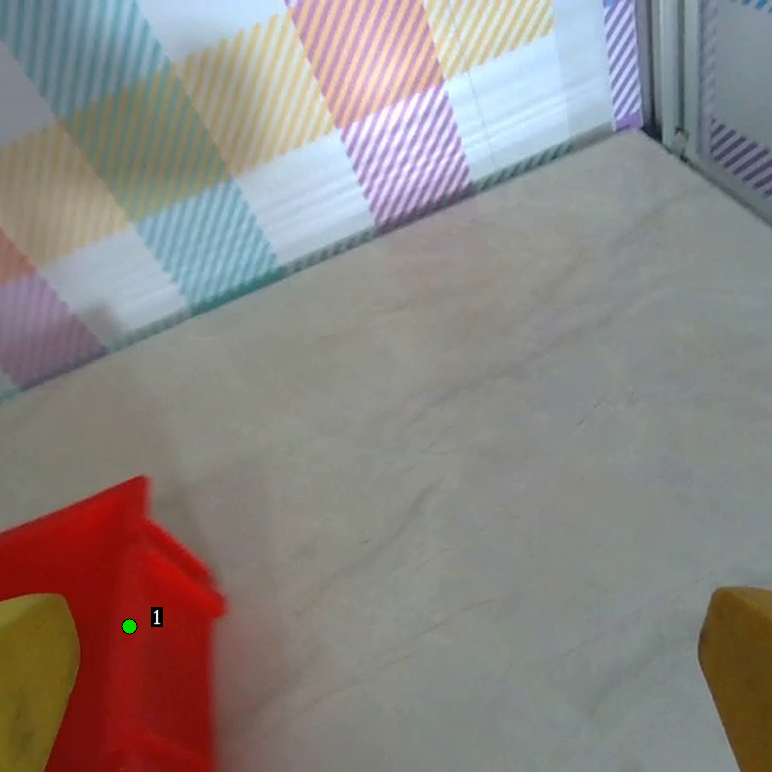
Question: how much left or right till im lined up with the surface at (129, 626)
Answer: Should be 0.096 m to the left.

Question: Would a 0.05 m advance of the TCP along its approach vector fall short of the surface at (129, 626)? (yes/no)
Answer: yes

